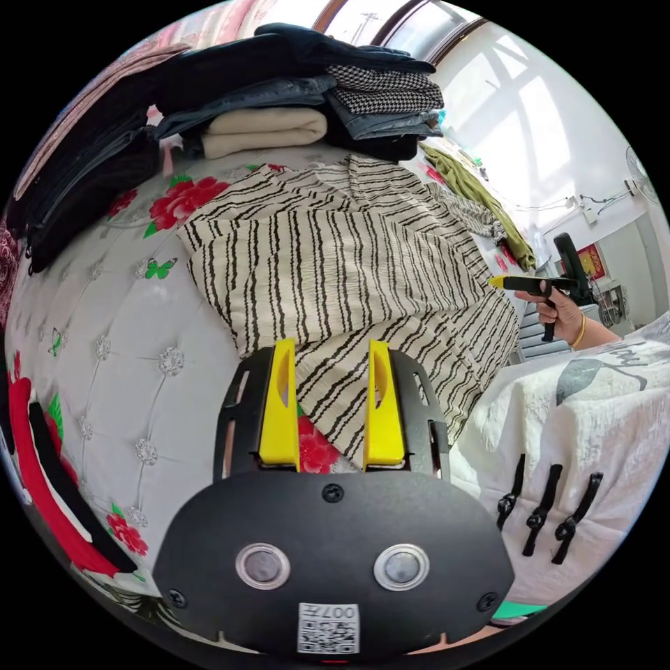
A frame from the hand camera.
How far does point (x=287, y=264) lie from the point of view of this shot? 23.4 centimetres
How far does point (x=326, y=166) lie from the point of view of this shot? 31.9 centimetres
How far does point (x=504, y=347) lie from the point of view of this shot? 37.6 centimetres
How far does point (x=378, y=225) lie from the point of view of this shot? 28.9 centimetres
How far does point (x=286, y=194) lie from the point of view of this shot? 28.4 centimetres
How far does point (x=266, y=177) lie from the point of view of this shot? 26.6 centimetres
